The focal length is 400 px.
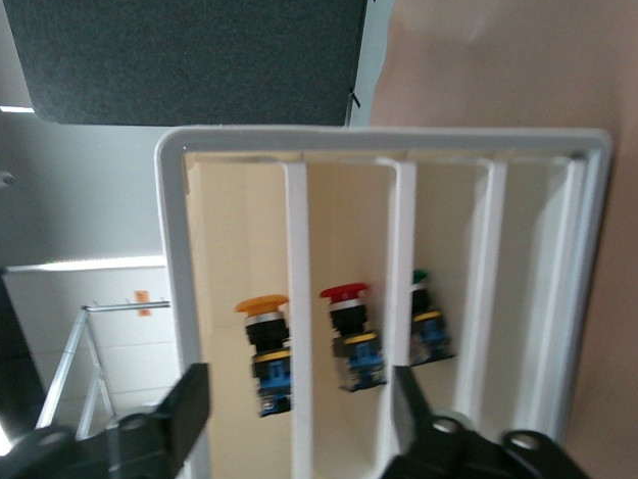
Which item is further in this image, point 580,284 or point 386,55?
point 386,55

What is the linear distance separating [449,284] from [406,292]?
8.1 cm

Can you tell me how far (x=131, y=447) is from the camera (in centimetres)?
9.8

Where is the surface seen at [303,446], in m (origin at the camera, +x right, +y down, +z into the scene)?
(-0.010, 0.134, 0.254)

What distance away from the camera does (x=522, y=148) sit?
0.807 feet

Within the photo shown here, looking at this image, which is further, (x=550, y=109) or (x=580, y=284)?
(x=550, y=109)

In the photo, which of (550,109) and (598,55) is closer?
(598,55)

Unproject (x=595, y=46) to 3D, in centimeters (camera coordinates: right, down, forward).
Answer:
(19.9, -13.9, 28.1)

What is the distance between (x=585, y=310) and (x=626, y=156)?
116 millimetres

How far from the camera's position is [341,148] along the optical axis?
213 mm

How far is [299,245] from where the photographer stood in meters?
0.22

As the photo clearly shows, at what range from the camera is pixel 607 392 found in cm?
28.0

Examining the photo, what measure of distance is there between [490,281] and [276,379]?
160mm

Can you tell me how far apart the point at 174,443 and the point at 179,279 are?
100 millimetres

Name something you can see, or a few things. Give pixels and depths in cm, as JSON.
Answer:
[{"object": "red-capped button", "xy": [349, 337], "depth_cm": 28.8}, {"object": "drawer", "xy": [298, 302], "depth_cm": 23.3}]

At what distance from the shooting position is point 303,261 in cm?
22.6

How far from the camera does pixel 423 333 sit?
32.1cm

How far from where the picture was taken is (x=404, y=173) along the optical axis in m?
0.23
